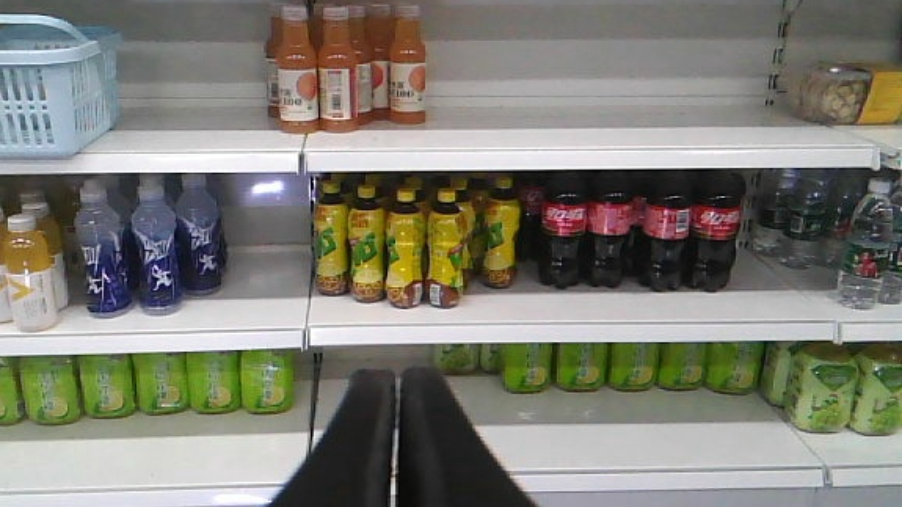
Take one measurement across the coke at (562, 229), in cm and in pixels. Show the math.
True size ~ 7.7 cm
Edge pixels: (541, 227), (585, 232)
Size in pixels = sqrt((585 - 541)**2 + (232 - 227)**2) = 44 px
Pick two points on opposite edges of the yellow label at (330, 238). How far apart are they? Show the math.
True size ~ 13.3 cm
Edge pixels: (330, 204), (330, 277)
Size in pixels = 277 - 204 = 73 px
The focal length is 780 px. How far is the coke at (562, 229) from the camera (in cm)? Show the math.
Depth = focal length * true size / size in pixels = 780 * 7.7 / 44 = 136.5 cm
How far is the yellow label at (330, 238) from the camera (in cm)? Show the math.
Depth = focal length * true size / size in pixels = 780 * 13.3 / 73 = 142.1 cm
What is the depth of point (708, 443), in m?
1.401
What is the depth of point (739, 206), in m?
1.369
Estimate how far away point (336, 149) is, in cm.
117.9
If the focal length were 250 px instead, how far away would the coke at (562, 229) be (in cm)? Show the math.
Depth = focal length * true size / size in pixels = 250 * 7.7 / 44 = 43.8 cm
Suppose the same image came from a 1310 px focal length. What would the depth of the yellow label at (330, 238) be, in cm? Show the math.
Depth = focal length * true size / size in pixels = 1310 * 13.3 / 73 = 238.7 cm
